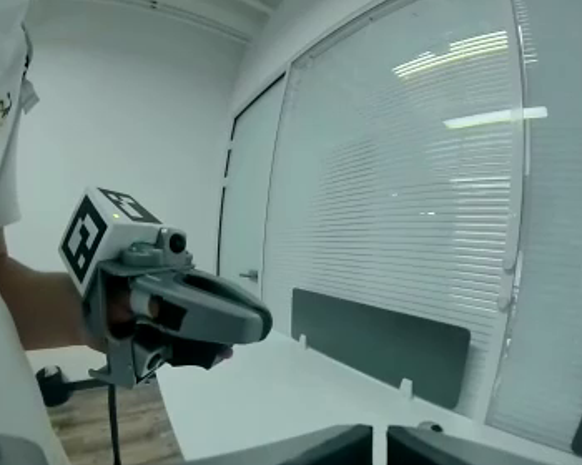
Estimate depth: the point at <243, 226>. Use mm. 1752 mm or so.
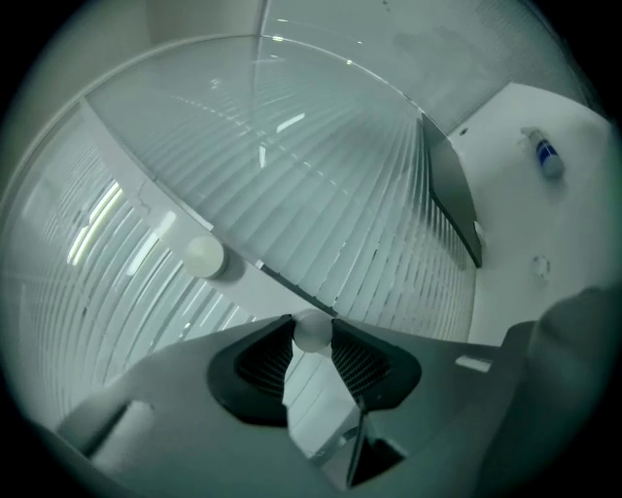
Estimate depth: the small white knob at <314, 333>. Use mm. 96 mm or so.
